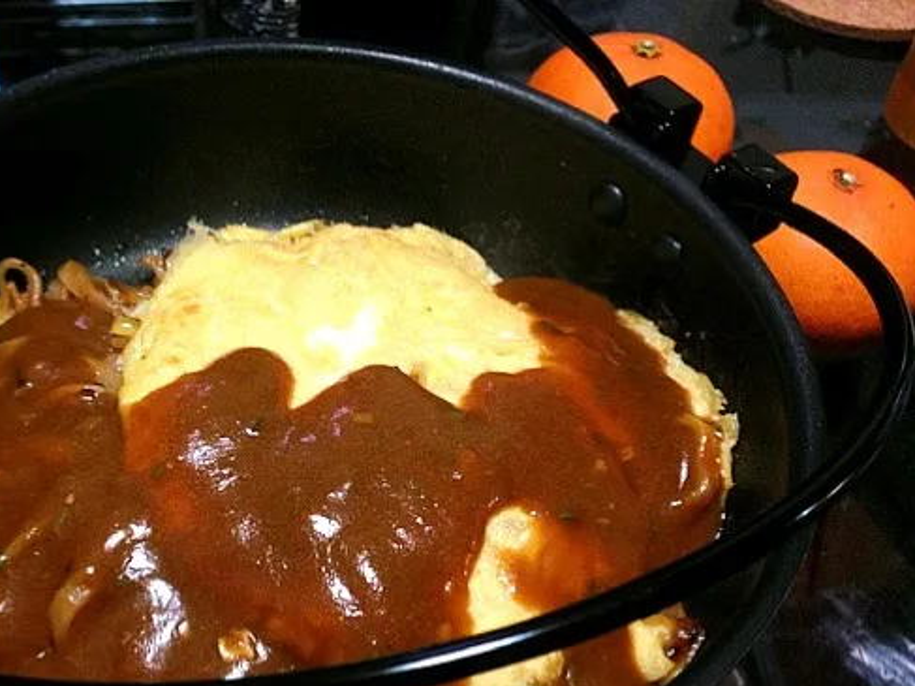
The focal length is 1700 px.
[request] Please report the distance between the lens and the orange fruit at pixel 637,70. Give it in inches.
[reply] 23.1 in
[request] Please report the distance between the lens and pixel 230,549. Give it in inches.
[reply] 15.9 in
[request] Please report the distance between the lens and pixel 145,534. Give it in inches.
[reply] 16.2 in
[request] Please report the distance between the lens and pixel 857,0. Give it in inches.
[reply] 28.5 in
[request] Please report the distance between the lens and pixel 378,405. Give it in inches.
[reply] 17.0 in
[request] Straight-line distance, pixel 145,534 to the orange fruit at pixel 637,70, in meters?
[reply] 0.277 m
